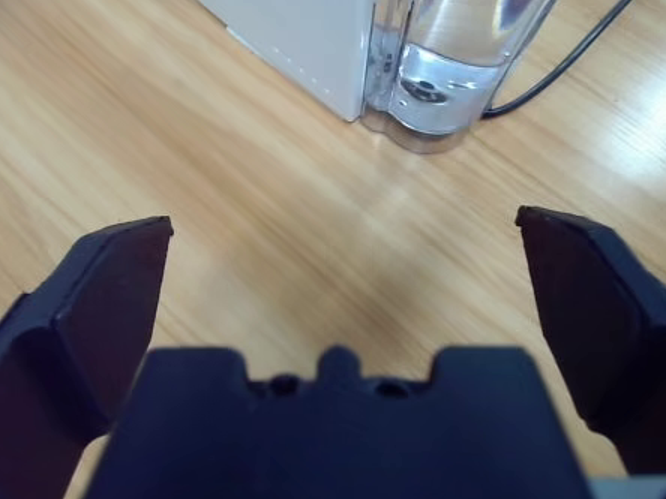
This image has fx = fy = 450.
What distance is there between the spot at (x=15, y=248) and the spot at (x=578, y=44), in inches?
They're about 16.6 in apart.

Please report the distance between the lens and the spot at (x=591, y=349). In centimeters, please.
Around 9.1 cm.

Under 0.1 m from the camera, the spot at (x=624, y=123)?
No

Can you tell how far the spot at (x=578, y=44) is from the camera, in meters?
Approximately 0.337 m.

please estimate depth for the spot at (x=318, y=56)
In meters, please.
Close to 0.271 m.

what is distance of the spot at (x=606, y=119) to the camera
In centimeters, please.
31.7 cm from the camera.

